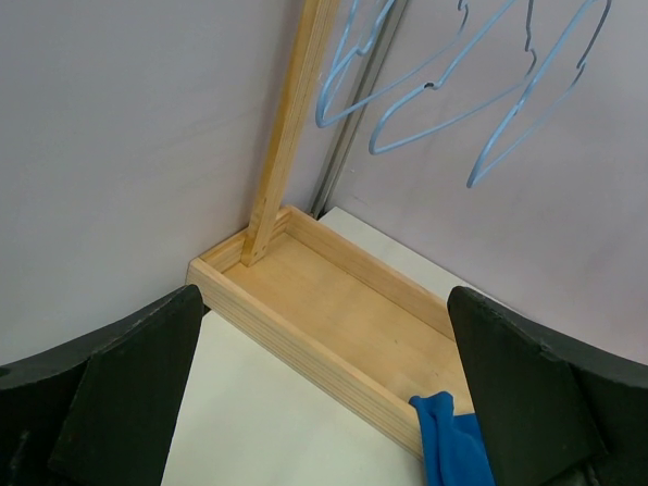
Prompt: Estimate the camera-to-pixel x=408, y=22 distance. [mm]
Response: 668 mm

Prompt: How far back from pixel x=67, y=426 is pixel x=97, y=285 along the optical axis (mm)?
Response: 342 mm

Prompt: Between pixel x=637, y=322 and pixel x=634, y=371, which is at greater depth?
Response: pixel x=637, y=322

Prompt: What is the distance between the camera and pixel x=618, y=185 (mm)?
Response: 632 mm

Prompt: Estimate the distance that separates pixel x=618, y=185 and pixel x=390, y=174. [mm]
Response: 366 mm

